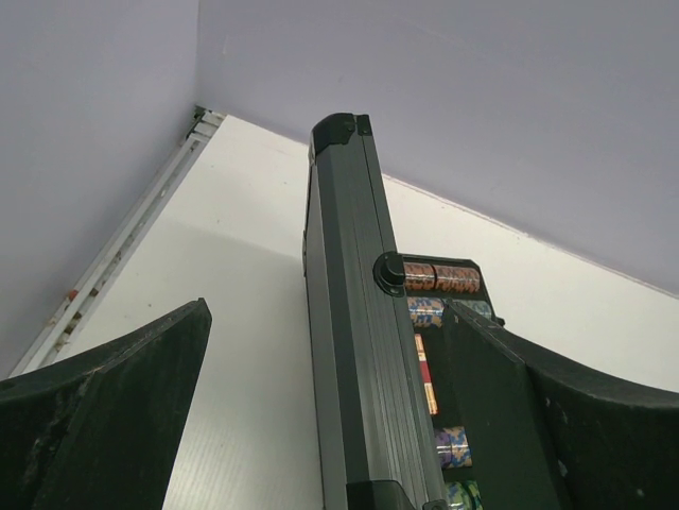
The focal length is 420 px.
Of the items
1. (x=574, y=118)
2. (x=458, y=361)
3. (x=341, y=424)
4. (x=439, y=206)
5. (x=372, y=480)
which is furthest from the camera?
(x=439, y=206)

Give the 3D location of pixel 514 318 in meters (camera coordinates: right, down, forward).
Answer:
(0.259, 0.087, 0.624)

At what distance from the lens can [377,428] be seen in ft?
0.695

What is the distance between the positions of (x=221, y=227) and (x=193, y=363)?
17.32 inches

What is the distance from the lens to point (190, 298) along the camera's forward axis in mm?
485

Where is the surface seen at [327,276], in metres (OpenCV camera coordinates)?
(-0.010, 0.011, 0.274)

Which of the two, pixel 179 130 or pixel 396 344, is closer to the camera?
pixel 396 344

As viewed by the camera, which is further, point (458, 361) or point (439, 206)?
point (439, 206)

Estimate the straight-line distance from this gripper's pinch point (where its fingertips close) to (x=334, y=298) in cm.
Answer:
11.3

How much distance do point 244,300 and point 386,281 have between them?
0.285 meters

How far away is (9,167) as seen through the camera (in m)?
0.331

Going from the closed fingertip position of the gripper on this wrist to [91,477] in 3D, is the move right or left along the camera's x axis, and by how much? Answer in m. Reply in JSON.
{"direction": "left", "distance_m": 0.043}

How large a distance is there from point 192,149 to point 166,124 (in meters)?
0.052

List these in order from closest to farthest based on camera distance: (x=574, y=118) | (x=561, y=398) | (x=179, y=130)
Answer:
1. (x=561, y=398)
2. (x=574, y=118)
3. (x=179, y=130)

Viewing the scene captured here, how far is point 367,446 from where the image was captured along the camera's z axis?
207 mm

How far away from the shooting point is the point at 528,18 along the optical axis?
50.0 centimetres

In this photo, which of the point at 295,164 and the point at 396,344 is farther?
the point at 295,164

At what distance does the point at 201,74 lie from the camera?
0.647m

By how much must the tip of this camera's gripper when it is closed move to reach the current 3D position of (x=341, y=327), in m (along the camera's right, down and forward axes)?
(0.006, 0.022, 0.100)

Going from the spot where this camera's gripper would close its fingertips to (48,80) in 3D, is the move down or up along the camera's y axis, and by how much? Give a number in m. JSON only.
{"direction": "up", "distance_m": 0.168}

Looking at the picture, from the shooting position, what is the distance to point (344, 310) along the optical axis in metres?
0.252

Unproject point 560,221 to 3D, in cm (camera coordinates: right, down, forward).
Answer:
(37.8, -6.7, 71.6)

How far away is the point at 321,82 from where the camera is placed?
0.616 meters

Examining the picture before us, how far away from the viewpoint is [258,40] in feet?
1.934

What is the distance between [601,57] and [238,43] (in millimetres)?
487

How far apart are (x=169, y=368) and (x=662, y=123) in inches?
27.22

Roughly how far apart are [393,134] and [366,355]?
49.6cm
